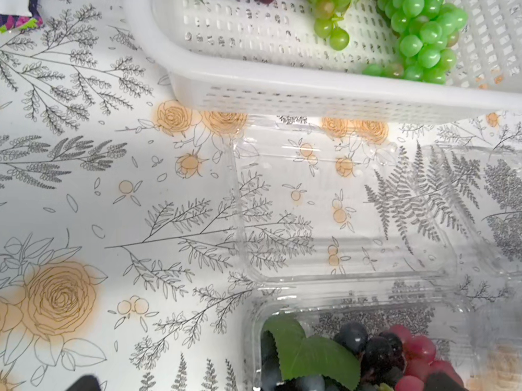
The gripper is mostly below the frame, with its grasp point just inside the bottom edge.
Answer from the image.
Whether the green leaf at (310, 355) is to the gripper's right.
yes
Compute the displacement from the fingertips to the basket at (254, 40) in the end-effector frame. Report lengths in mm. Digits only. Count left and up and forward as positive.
(3, 57, 278)
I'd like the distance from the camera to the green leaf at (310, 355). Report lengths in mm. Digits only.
203
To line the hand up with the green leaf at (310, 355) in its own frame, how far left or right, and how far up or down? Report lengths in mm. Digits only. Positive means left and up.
(-30, -84)
